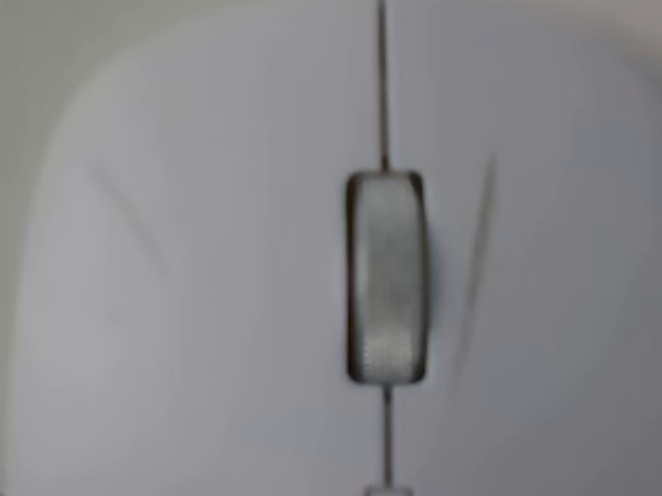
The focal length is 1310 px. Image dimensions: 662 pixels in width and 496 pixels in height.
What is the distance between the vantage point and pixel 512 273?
0.337 feet

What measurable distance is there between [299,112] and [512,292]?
0.073 ft

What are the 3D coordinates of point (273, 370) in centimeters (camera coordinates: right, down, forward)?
(-0.4, 0.9, 10.1)

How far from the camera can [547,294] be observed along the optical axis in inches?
4.04

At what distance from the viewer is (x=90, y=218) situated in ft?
0.35

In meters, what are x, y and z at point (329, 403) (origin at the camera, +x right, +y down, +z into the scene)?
(0.000, 0.012, 0.100)

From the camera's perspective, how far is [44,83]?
4.90 inches

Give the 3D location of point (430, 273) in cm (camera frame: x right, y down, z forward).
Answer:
(0.8, 0.2, 10.2)

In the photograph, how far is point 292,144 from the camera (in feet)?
0.34

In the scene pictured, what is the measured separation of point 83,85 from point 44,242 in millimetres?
20

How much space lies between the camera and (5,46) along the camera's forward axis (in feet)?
0.40

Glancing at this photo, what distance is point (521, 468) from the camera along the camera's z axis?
0.10m

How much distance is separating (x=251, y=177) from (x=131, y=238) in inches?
0.42

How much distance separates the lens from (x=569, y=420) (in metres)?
0.10

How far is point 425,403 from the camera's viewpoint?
0.330ft

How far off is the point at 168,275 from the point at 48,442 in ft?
0.05

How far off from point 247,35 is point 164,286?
23 millimetres
